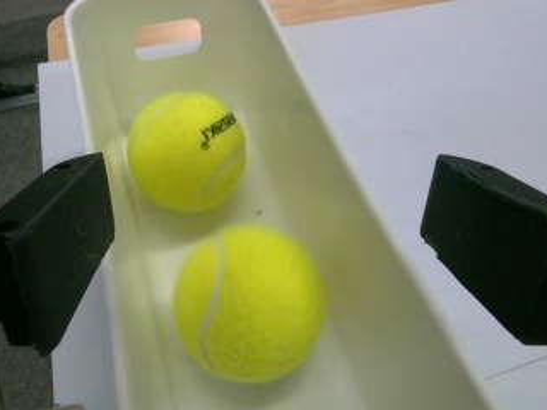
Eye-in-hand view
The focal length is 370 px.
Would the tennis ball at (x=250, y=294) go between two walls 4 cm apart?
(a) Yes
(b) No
(b) No
